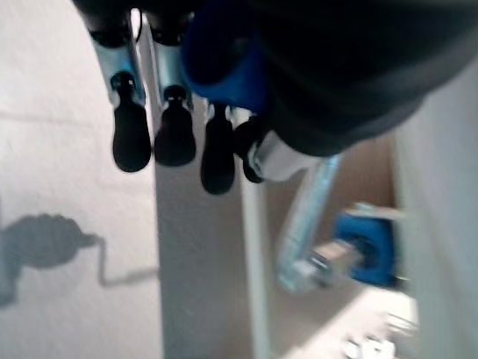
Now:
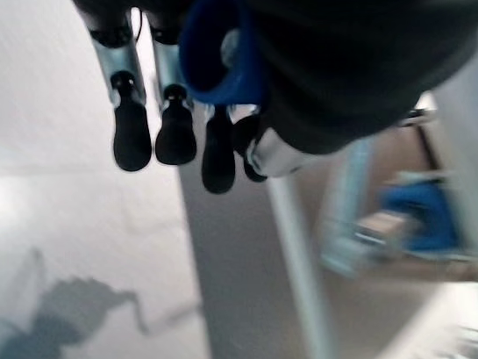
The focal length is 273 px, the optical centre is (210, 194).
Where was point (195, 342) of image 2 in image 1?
[149, 305]
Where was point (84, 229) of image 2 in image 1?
[50, 184]
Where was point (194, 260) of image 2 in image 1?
[161, 229]
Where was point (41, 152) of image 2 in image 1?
[10, 92]
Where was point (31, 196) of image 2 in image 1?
out of view
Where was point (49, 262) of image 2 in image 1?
[9, 213]
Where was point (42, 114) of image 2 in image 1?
[15, 47]
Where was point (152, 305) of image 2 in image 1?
[112, 267]
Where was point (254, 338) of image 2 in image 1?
[205, 307]
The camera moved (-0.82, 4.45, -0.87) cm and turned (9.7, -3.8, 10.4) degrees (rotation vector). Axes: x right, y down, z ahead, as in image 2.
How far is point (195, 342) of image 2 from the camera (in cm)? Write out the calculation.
Same point in image 1: (149, 305)
Lens distortion: small
Without the rotation = (149, 305) rotated by (-9.7, 3.8, -10.4) degrees = (190, 370)
Shift in y = 370 - 342 = 28 px
Pixels from centre = 370 - 194 = 176 px
Depth = (focal length * move down - pixels from centre * move ahead) / shift = (273 * 4.45 - 176 * (-0.87)) / 28 = (1214.85 - (-153.12)) / 28 = 1367.97 / 28 = 48.9 cm
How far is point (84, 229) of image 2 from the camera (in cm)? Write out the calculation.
Same point in image 1: (50, 184)
Lens distortion: small
Without the rotation = (50, 184) rotated by (-9.7, 3.8, -10.4) degrees = (76, 257)
Shift in y = 257 - 229 = 28 px
Pixels from centre = 257 - 194 = 63 px
Depth = (focal length * move down - pixels from centre * move ahead) / shift = (273 * 4.45 - 63 * (-0.87)) / 28 = (1214.85 - (-54.81)) / 28 = 1269.66 / 28 = 45.3 cm
